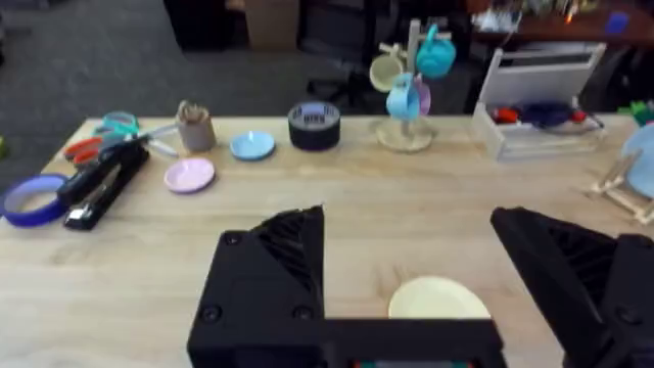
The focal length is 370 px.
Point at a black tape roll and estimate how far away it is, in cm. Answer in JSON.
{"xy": [314, 117], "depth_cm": 67.7}
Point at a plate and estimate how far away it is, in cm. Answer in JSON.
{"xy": [189, 175], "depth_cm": 61.6}
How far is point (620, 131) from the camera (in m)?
0.69
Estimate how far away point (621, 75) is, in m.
2.41
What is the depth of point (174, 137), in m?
0.70
